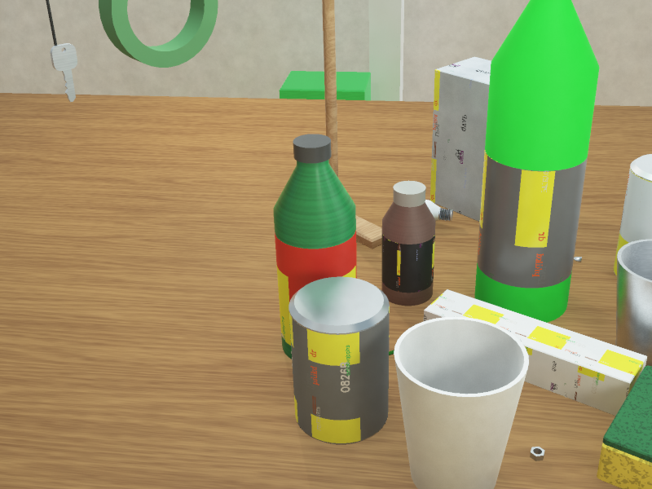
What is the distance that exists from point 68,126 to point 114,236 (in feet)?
1.285

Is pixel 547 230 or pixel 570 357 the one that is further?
pixel 547 230

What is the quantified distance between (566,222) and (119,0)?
42.6cm

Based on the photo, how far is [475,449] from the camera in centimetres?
54.0

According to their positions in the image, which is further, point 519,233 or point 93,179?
point 93,179

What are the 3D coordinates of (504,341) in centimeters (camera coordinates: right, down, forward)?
(12.4, 6.7, 57.1)

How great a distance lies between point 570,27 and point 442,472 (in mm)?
358

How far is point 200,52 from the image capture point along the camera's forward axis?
132.06 inches

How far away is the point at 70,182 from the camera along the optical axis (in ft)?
3.519

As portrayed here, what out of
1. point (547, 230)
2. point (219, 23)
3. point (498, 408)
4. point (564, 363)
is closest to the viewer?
point (498, 408)

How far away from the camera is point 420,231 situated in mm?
759

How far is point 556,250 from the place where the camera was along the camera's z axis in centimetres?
72.8

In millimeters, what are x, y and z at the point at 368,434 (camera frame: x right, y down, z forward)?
(33, 145, 628)

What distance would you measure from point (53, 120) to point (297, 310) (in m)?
0.834

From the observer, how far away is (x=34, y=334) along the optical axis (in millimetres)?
771

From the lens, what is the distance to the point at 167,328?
2.537ft

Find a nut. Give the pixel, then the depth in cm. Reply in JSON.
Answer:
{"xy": [535, 455], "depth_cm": 60.6}

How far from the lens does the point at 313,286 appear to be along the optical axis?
2.045ft
